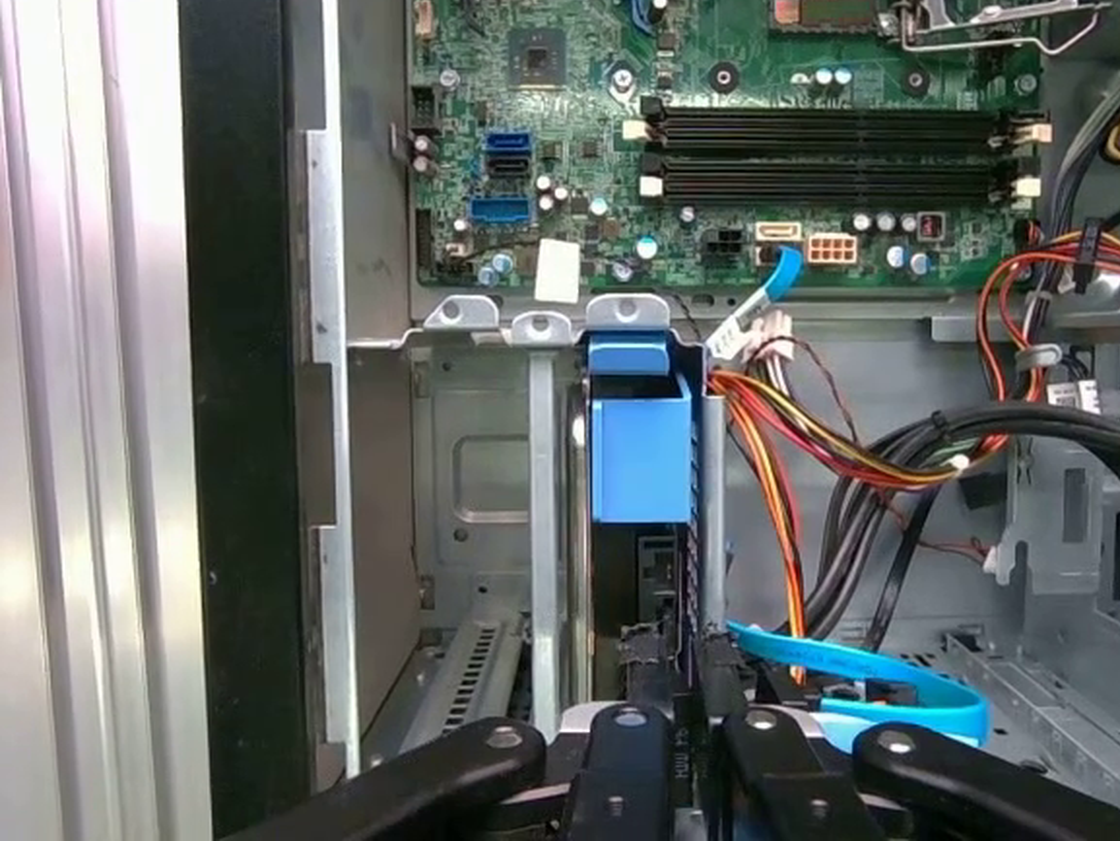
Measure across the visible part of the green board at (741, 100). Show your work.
Physical span ≈ 24.1 cm
Endpoints: (414, 100), (1037, 100)
Span in the image = 1037 - 414 = 623 px
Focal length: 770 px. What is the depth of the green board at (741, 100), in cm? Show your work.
Depth = focal length × physical span / span in the image = 770 × 24.1 / 623 = 29.8 cm
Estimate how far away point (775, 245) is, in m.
0.295
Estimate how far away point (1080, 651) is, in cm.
27.9
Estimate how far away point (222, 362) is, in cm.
14.1
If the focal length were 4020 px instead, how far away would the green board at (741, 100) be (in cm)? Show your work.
Depth = focal length × physical span / span in the image = 4020 × 24.1 / 623 = 155.5 cm
